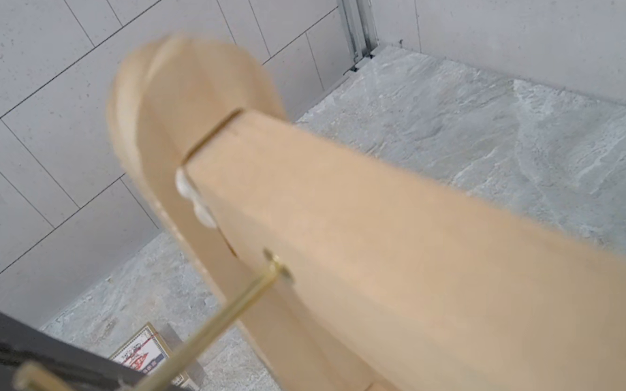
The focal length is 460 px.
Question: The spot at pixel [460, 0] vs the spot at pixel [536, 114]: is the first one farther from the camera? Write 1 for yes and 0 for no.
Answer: 1

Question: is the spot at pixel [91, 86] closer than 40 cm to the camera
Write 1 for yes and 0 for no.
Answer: 0

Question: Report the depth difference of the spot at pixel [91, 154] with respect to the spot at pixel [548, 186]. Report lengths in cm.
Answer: 15.1

